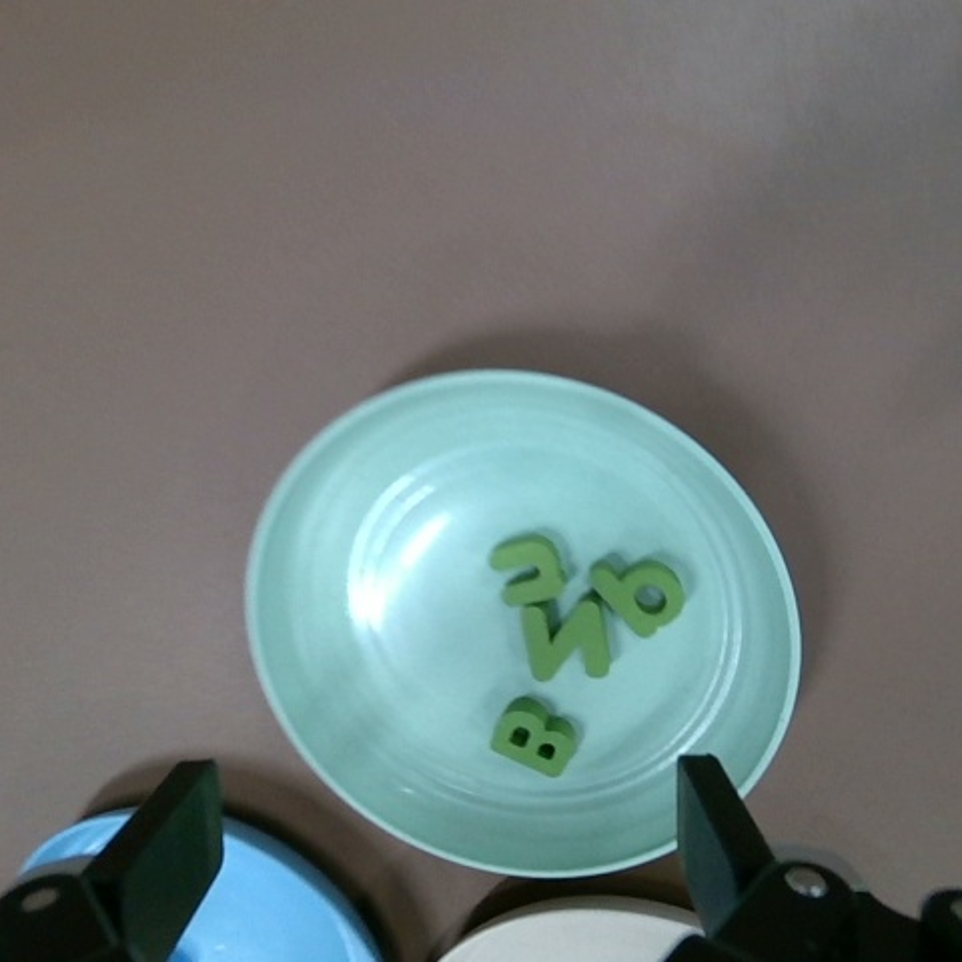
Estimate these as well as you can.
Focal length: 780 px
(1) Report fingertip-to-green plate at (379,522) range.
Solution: Close to 134 mm.
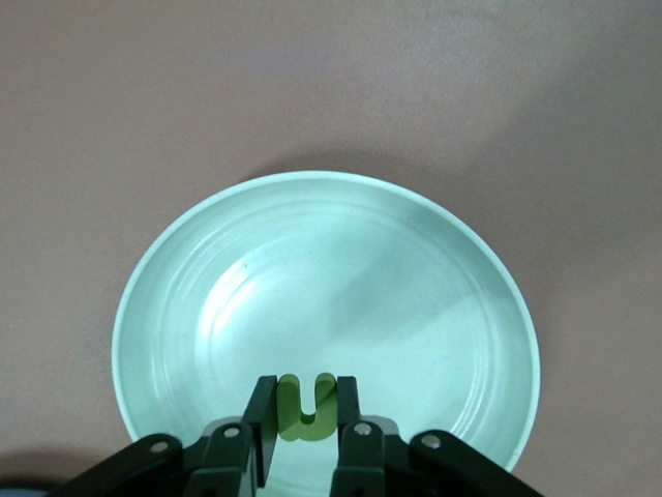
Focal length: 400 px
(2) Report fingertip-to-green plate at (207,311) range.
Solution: Close to 65 mm.
